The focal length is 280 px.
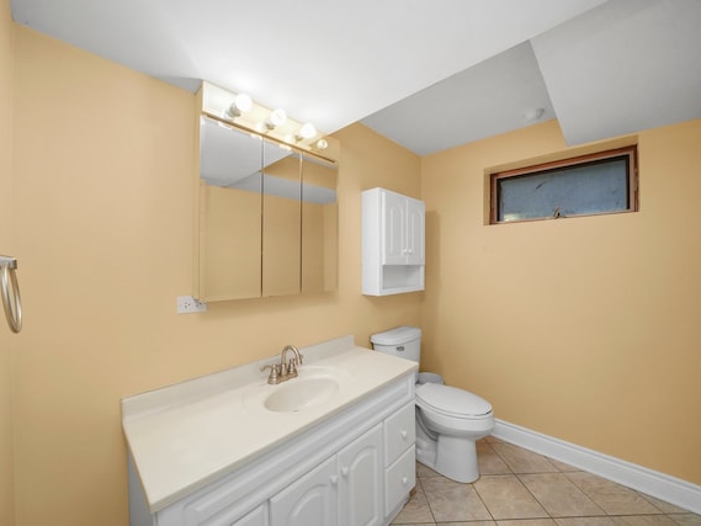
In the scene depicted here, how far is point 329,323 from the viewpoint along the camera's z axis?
5.92 feet

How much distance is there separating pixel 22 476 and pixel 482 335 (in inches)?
101

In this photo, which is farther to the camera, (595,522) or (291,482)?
(595,522)

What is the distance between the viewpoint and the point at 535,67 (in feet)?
4.80

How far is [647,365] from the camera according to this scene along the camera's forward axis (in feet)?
5.73

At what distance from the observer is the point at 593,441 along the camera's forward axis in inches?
74.6

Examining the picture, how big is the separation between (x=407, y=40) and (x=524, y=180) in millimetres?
1711

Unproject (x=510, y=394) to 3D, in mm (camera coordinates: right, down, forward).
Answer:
(1206, 999, 2183)

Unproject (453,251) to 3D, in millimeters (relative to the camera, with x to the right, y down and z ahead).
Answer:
(874, -96, 2434)

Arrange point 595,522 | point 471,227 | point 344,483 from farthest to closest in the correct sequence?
1. point 471,227
2. point 595,522
3. point 344,483

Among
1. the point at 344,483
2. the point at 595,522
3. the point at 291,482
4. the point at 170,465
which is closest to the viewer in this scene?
the point at 170,465

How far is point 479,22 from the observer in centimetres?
96

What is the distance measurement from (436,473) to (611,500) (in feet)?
3.09

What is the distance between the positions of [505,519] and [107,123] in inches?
102

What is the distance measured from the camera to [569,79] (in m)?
1.35

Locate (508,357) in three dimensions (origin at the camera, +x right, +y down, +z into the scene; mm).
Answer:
(1193, 722, 2192)

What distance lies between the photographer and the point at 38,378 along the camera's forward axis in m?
0.88

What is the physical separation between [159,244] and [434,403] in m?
1.78

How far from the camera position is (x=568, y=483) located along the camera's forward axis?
178cm

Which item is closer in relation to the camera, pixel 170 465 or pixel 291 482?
pixel 170 465

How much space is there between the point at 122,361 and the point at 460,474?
77.2 inches

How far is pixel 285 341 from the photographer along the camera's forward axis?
155cm

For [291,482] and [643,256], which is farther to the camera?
[643,256]
